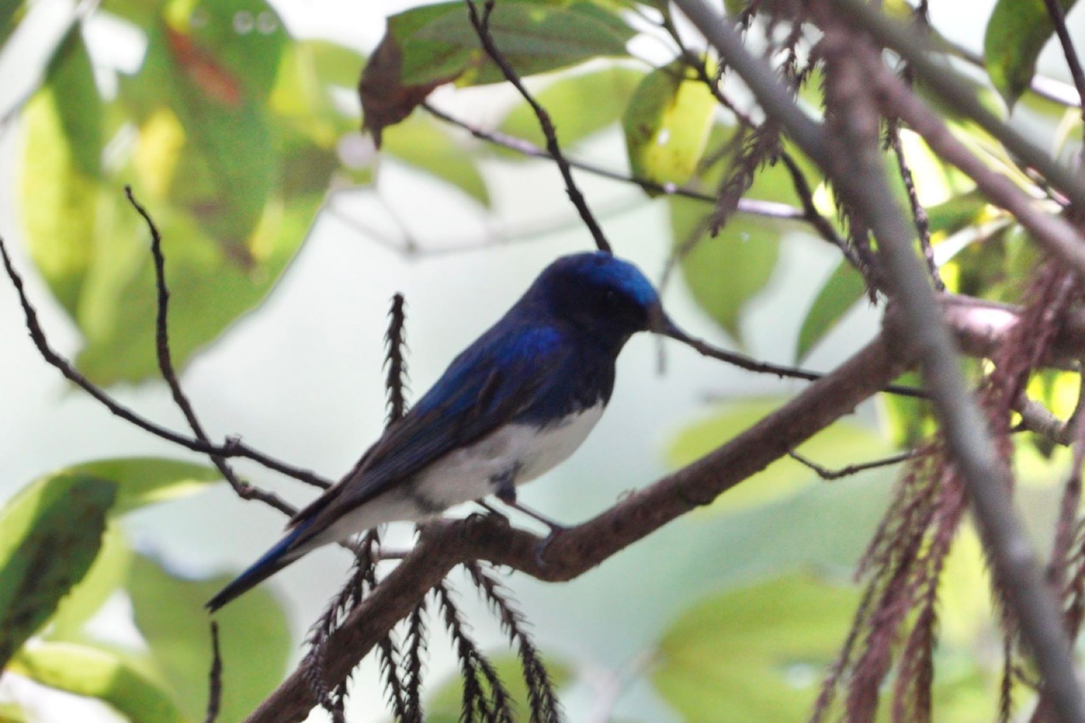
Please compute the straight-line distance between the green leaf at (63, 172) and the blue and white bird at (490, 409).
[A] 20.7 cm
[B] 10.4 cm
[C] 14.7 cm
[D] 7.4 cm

C

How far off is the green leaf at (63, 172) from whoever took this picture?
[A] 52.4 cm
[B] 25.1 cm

A

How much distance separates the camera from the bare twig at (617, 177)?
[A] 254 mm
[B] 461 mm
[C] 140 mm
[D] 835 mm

B

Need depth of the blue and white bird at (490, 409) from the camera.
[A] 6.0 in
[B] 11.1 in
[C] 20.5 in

C

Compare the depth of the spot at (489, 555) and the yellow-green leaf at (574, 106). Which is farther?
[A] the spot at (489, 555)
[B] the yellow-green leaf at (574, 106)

B

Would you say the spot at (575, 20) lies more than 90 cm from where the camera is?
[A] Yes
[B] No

B

